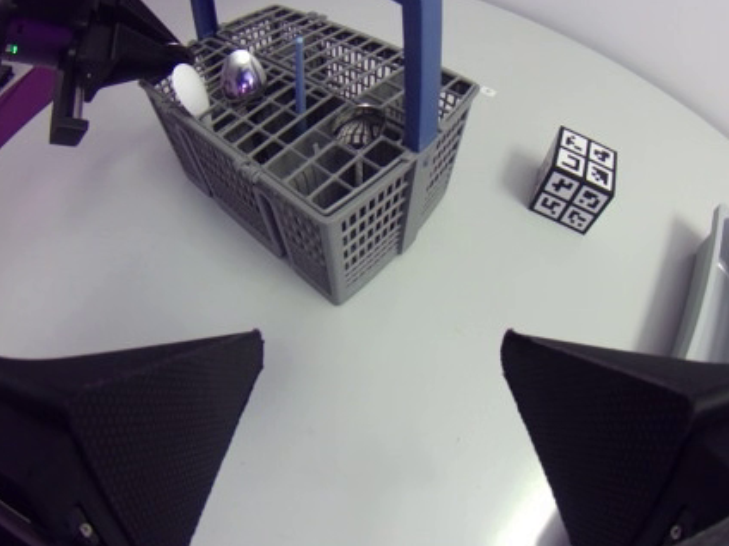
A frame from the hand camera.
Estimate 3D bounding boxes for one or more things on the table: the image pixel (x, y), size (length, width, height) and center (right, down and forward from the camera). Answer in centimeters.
- black and white cube: [576, 181], [6.5, 6.2, 6.0], [18.2, -7.5, 30.5] cm

